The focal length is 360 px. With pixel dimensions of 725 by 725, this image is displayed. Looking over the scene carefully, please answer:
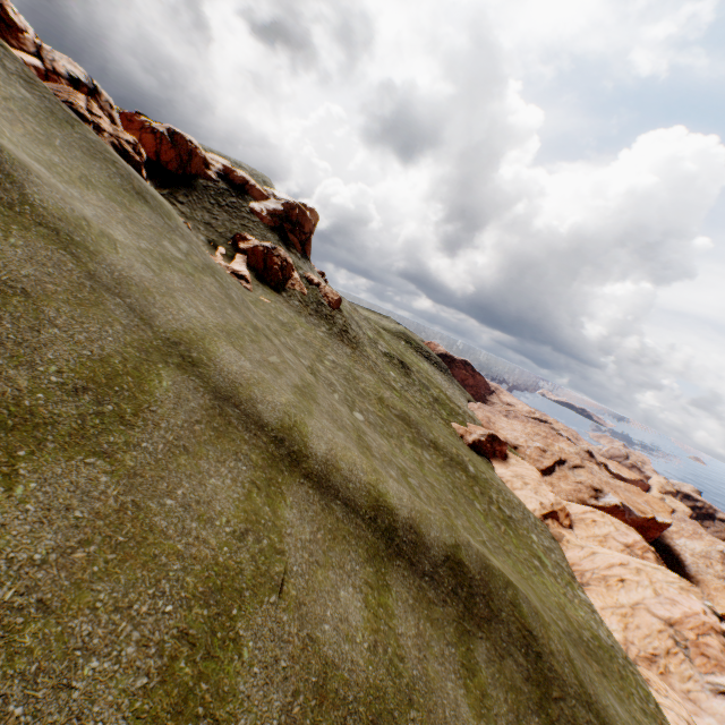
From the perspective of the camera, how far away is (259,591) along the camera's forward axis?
5375mm

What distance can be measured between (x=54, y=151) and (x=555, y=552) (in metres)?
40.0

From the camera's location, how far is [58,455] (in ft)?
14.8

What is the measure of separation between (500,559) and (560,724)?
10.0 metres

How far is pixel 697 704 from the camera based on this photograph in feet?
68.9

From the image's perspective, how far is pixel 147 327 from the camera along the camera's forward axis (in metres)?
7.69

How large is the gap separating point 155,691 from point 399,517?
7430mm

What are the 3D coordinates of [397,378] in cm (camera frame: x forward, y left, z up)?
(4319, -412, -196)

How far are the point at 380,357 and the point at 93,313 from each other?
38.0 metres

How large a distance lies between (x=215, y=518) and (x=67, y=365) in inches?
126

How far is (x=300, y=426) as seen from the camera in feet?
32.9

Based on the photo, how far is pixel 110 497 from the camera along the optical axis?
4.66 m

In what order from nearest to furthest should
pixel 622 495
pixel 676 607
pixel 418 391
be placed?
pixel 676 607, pixel 418 391, pixel 622 495

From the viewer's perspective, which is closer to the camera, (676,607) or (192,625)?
(192,625)

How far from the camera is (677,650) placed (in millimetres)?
23250

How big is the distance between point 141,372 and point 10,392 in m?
1.99

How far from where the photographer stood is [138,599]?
408 cm

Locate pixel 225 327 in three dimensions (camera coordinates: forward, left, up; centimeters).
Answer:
(1193, 449, 114)

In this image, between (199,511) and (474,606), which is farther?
(474,606)

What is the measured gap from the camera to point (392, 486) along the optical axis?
11.3 meters

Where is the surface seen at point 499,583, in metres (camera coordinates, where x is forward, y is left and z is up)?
(11.94, -4.50, -7.29)

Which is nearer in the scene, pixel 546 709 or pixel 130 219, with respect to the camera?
pixel 546 709

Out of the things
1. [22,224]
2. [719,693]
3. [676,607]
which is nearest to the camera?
[22,224]
